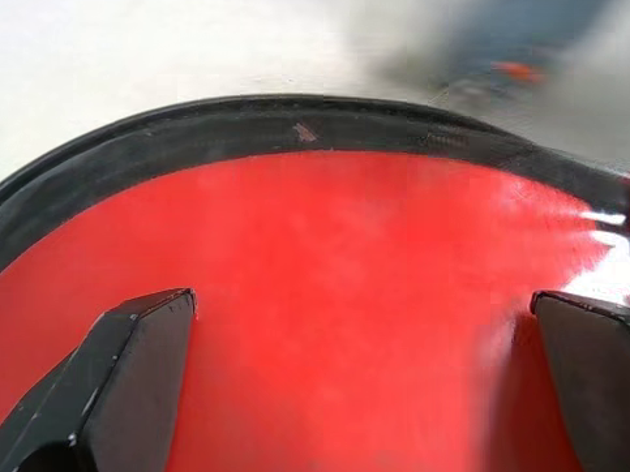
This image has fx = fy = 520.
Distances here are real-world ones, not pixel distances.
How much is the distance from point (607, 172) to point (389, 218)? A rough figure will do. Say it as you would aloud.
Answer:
Two inches
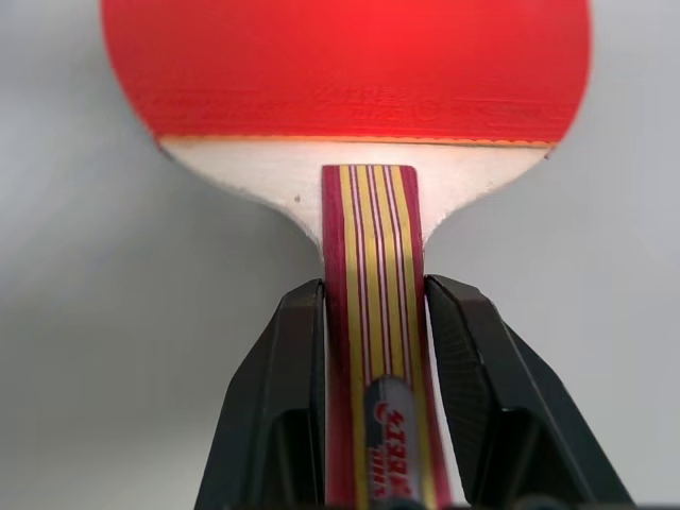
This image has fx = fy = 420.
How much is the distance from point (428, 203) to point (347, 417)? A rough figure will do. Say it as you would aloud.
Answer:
Two inches
